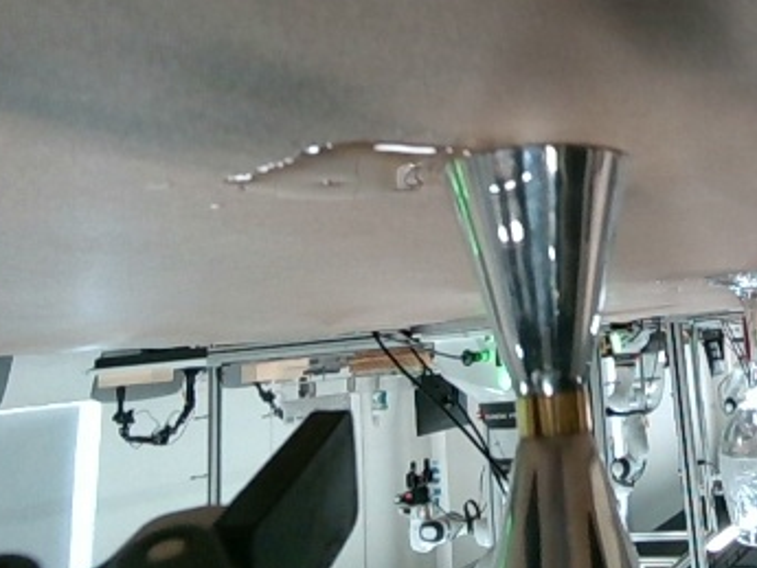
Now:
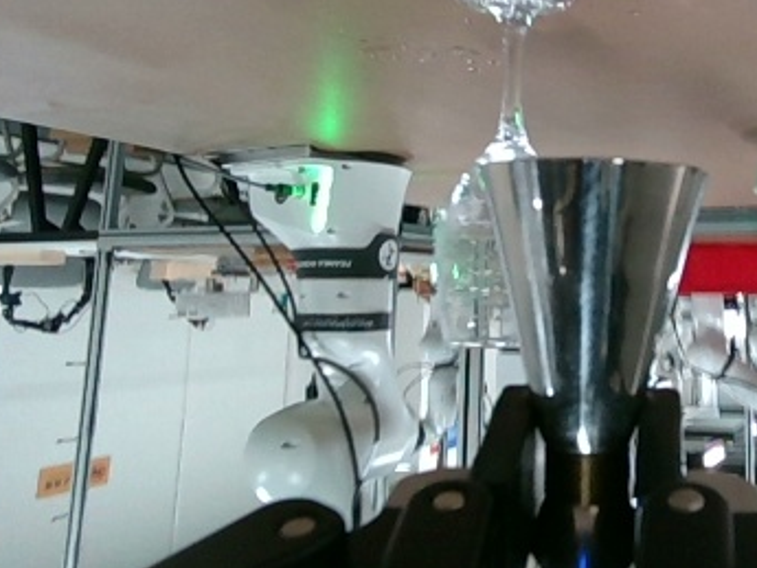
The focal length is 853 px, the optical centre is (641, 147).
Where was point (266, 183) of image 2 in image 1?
[457, 353]
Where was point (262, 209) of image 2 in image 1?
[451, 372]
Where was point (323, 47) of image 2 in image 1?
hidden
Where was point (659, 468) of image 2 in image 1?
on the gripper
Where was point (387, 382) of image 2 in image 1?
hidden
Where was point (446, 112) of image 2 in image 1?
[628, 302]
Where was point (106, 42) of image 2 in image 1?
[418, 316]
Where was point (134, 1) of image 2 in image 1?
[468, 305]
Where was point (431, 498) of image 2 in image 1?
on the gripper
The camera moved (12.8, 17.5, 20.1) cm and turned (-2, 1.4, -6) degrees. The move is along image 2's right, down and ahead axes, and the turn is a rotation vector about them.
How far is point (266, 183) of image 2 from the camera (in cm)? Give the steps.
Match in image 1: (457, 353)
Lens distortion: small
Corrected for the turn = (457, 353) rotated by (2, -1.4, 6) degrees = (418, 302)
Parallax in x = 418 - 266 = 152 px
Pixels from centre = 418 - 641 = -223 px
Depth = (focal length * move right - pixels from centre * move ahead) / parallax = (853 * 12.8 - (-223) * 20.1) / 152 = (10918.4 - (-4482.3)) / 152 = 15400.7 / 152 = 101.3 cm
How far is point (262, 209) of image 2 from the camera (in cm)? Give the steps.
Match in image 1: (451, 372)
Lens distortion: small
Corrected for the turn = (451, 372) rotated by (2, -1.4, 6) degrees = (410, 320)
Parallax in x = 410 - 262 = 148 px
Pixels from centre = 410 - 641 = -231 px
Depth = (focal length * move right - pixels from centre * move ahead) / parallax = (853 * 12.8 - (-231) * 20.1) / 148 = (10918.4 - (-4643.1)) / 148 = 15561.5 / 148 = 105.1 cm
